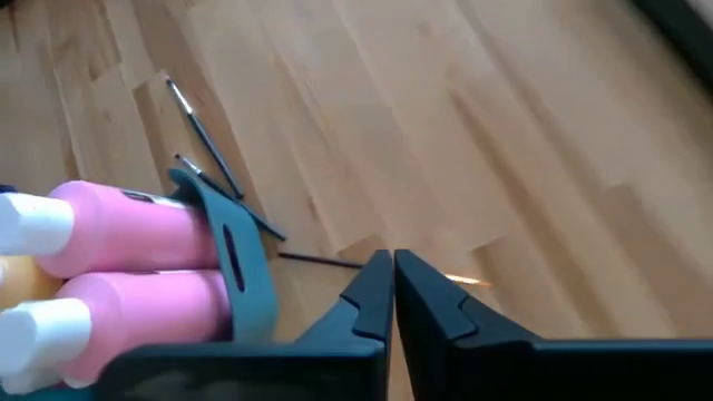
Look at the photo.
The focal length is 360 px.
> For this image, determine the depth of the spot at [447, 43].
The depth is 11.4 inches.
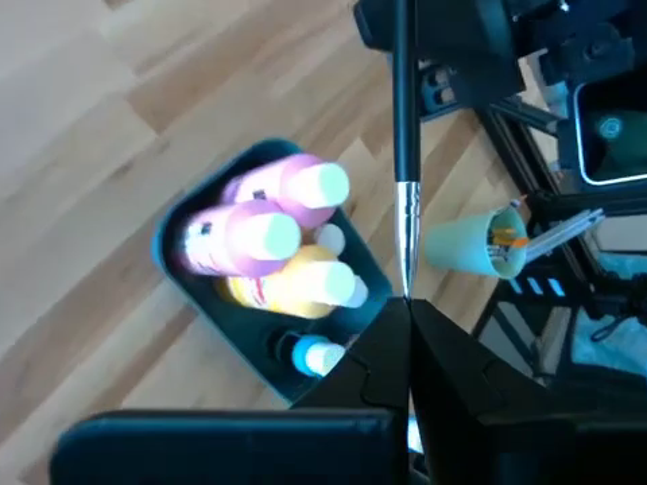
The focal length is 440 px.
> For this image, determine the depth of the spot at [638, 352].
The depth is 71.0 inches.
